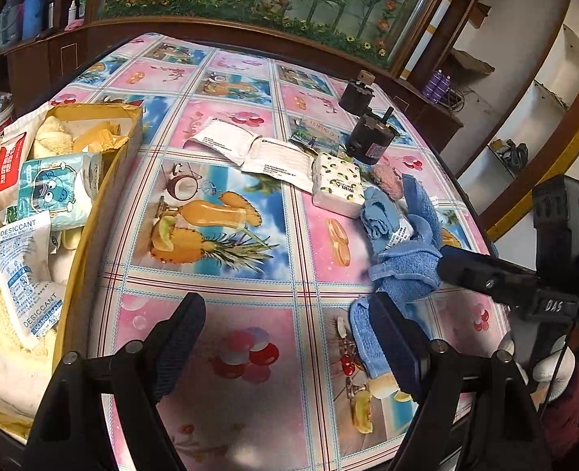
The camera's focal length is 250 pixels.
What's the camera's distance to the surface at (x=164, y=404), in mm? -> About 114 mm
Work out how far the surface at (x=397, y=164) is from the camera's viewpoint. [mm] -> About 392 mm
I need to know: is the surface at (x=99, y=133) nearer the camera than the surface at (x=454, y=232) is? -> Yes
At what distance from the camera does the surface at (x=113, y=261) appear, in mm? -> About 154 mm
